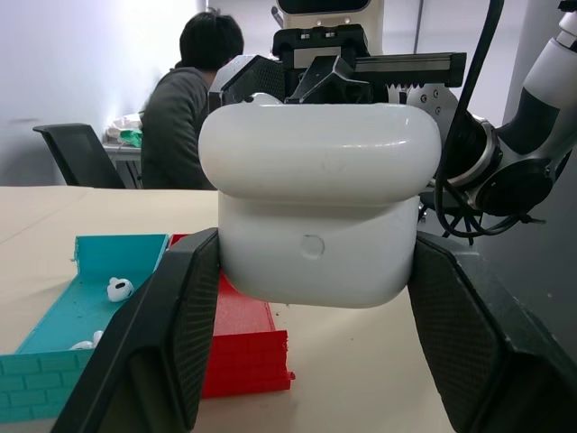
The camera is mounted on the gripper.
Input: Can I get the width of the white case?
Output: The white case: about 5.0 centimeters.
